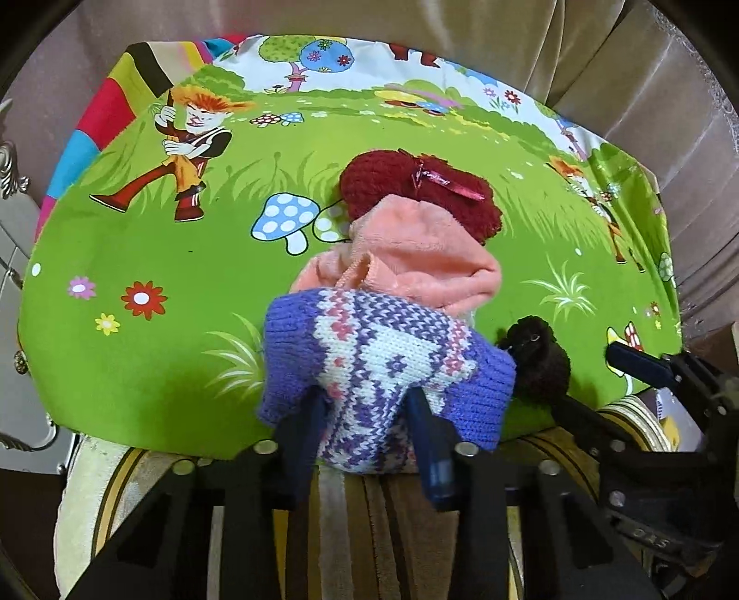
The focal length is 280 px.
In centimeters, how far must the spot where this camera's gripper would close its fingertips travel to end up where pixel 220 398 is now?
7.5

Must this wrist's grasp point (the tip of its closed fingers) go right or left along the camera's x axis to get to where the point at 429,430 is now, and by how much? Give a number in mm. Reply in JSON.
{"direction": "right", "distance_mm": 21}

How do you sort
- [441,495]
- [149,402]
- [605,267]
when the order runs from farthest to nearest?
[605,267] → [149,402] → [441,495]

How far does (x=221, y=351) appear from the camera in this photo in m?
0.14

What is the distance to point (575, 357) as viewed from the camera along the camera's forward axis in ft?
0.60

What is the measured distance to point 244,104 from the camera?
279mm

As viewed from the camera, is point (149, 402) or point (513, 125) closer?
point (149, 402)

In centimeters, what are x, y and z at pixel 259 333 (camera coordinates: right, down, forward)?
(-5.9, 0.9, 15.3)

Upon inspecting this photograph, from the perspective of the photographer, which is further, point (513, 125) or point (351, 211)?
point (513, 125)

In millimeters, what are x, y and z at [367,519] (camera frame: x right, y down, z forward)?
(2, 79, 92)

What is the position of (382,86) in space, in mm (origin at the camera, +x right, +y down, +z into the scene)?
(31, -398, 368)

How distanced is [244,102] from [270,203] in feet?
0.80

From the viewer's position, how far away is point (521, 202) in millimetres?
261

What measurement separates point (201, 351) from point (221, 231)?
0.09 m

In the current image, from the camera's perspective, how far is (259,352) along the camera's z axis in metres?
0.15

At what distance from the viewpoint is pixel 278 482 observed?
66 mm

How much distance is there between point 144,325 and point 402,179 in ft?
0.61

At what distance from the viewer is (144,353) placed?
129 millimetres

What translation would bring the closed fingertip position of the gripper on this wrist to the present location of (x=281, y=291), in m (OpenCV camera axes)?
(-0.049, -0.051, 0.035)

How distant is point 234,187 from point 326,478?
220mm

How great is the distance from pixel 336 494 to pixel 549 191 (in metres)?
0.41

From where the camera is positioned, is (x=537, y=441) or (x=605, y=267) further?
(x=605, y=267)

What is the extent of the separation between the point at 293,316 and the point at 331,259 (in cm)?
5.3

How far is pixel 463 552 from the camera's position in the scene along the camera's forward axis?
0.139 feet

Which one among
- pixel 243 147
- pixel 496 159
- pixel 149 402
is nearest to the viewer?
pixel 149 402

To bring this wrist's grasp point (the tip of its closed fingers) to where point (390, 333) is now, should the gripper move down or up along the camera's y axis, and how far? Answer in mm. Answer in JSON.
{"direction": "up", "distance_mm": 29}

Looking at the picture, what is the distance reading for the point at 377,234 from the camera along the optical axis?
12.5 cm
